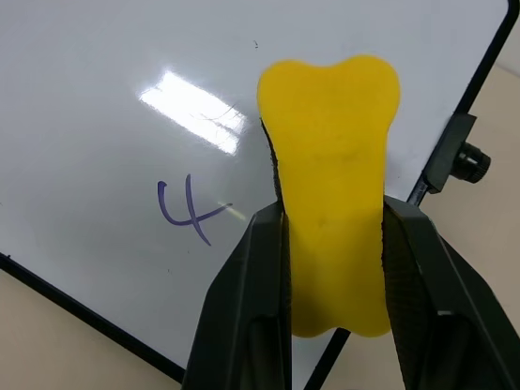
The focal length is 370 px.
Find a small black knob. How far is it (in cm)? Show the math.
Position in the image: (472, 164)
Opposite edges: (456, 157), (486, 172)
Span in pixels = sqrt((486 - 456)^2 + (172 - 157)^2) = 34 px
True span: about 1.2 cm
Distance = focal length * true span / span in pixels = 370 * 1.2 / 34 = 13.1 cm
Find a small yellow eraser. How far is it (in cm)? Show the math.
Position in the image: (326, 115)
Opposite edges: (328, 67), (328, 328)
Span in pixels = 328 - 67 = 261 px
True span: about 6.6 cm
Distance = focal length * true span / span in pixels = 370 * 6.6 / 261 = 9.4 cm
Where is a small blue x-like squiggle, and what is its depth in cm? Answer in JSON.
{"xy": [194, 220], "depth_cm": 13.7}
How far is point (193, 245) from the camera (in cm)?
13.7
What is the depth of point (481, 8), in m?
0.146
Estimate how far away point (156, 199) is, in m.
0.138
